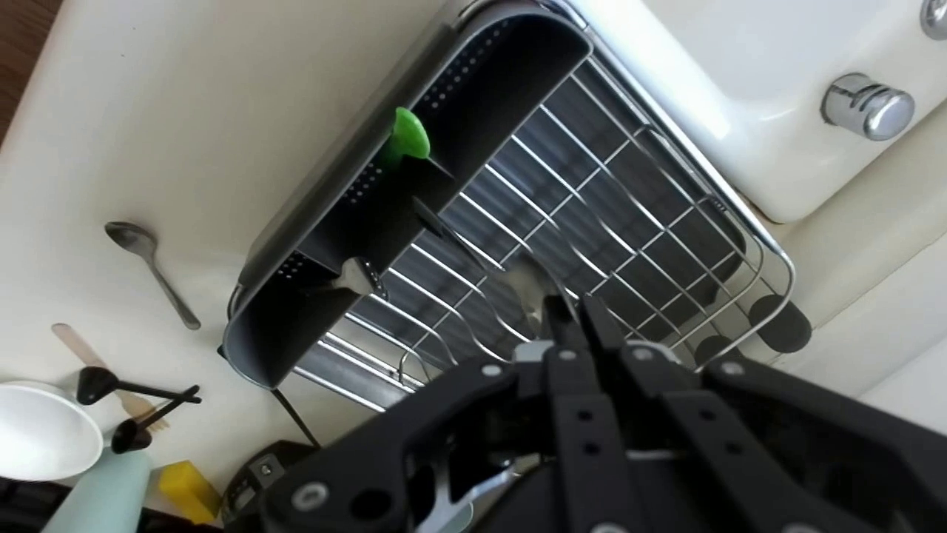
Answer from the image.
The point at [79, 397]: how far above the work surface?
Its height is 26 mm.
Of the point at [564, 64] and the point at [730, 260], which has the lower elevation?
It's the point at [730, 260].
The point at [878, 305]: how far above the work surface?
Its height is 109 mm.
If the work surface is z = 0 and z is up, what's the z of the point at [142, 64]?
Its height is 0 mm.
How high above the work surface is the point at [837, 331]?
It's 107 mm up.
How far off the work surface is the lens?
It's 445 mm up.
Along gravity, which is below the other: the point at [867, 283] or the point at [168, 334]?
It's the point at [168, 334].
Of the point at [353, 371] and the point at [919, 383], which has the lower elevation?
It's the point at [353, 371].
